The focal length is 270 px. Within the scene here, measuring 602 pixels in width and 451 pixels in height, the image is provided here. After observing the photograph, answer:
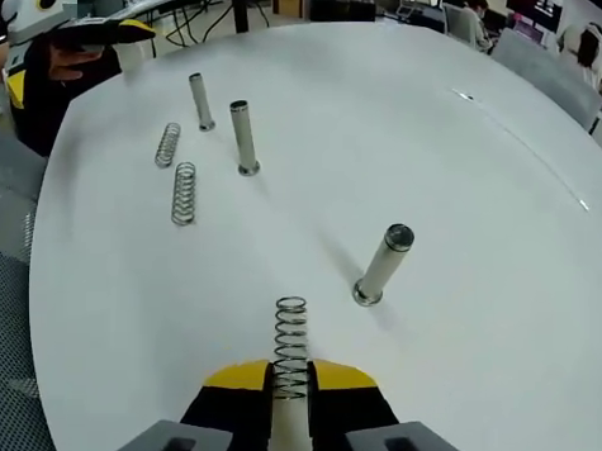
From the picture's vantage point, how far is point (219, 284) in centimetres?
14.2

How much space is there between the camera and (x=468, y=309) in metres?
0.133

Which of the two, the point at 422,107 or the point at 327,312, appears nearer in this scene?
the point at 327,312

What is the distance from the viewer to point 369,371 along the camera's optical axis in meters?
0.114

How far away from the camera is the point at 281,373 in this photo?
0.364 ft

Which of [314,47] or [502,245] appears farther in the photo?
[314,47]

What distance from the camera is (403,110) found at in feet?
0.879

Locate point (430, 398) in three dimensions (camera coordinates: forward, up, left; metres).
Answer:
(0.104, -0.085, -0.068)

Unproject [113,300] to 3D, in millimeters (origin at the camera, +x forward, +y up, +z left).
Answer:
(132, -45, 115)

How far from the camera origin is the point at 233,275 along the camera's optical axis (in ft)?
0.477

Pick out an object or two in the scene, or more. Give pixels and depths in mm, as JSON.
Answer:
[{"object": "white counter", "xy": [498, 175], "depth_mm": 211}]

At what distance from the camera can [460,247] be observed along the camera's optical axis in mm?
159

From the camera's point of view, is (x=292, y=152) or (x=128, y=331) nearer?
(x=128, y=331)

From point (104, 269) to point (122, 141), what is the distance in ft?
0.550

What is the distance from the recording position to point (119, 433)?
8.4 centimetres

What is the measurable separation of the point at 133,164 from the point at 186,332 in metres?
0.173

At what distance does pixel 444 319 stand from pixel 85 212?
27.7 cm

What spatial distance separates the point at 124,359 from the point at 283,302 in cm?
9.7
